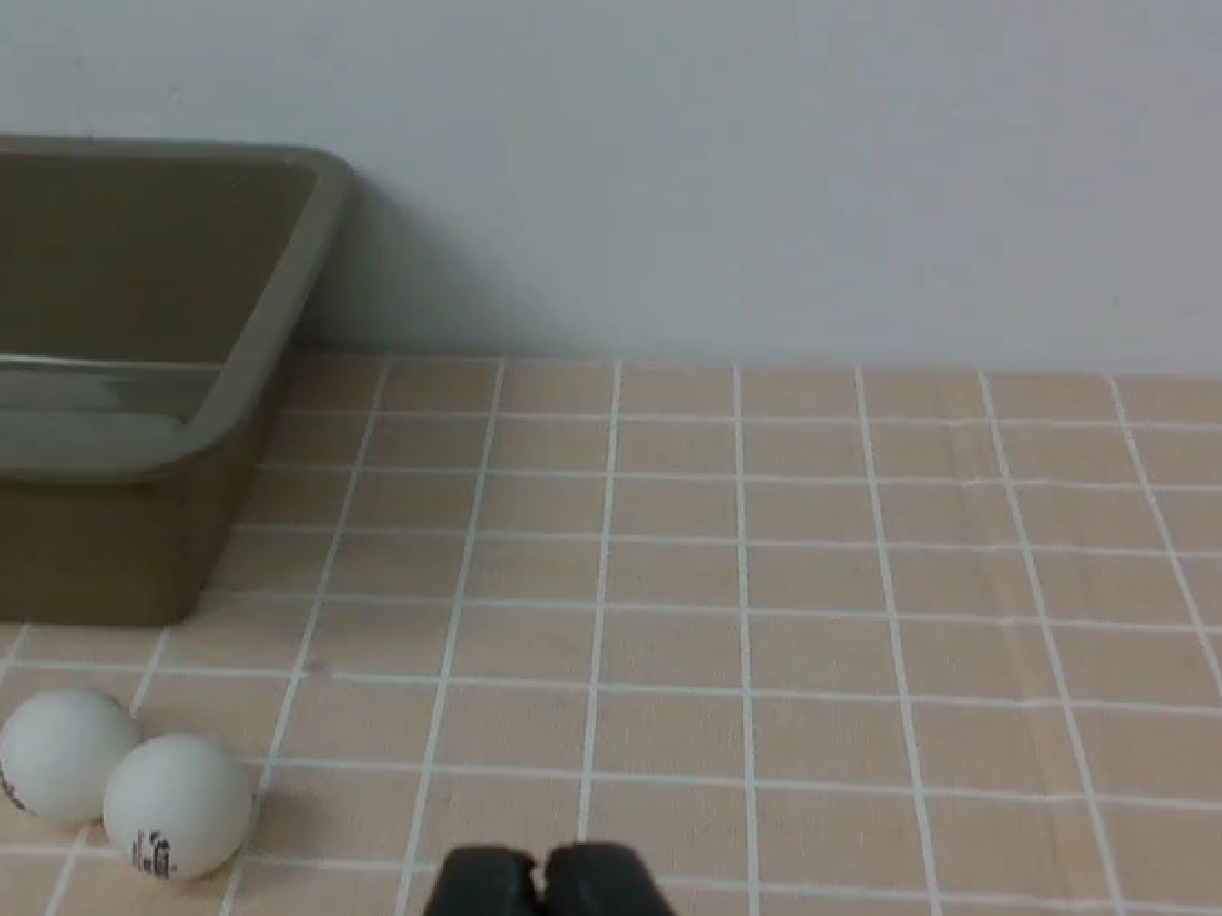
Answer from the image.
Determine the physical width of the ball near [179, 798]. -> 3.9 cm.
